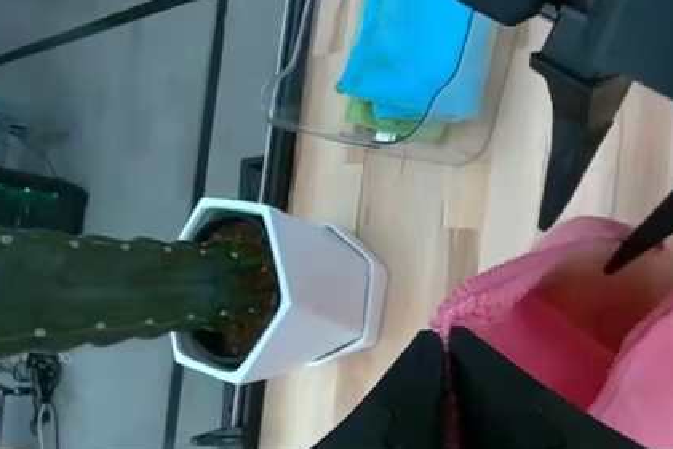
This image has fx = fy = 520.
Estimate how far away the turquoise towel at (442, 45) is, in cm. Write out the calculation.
True size: about 10.8 cm
Opposite edges: (356, 41), (490, 48)
Size in the image = sqrt((490 - 356)^2 + (48 - 41)^2) = 134 px
Depth = focal length * true size / size in the image = 520 * 10.8 / 134 = 41.9 cm
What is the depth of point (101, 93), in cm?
251.4
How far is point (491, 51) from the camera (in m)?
0.403
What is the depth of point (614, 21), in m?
0.130
